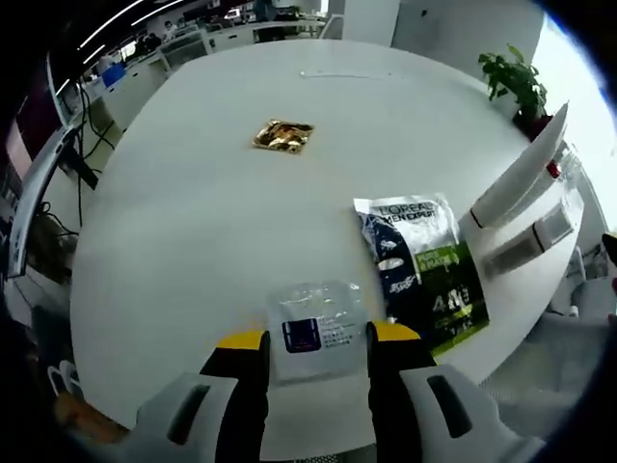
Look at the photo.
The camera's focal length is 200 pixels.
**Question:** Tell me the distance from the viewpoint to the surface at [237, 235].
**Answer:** 17.5 cm

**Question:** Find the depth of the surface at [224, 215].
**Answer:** 18.4 cm

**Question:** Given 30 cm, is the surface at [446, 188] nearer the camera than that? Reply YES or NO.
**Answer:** YES

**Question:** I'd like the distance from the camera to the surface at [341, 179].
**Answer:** 20.6 cm

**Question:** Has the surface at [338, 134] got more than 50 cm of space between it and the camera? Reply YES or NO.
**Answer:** NO

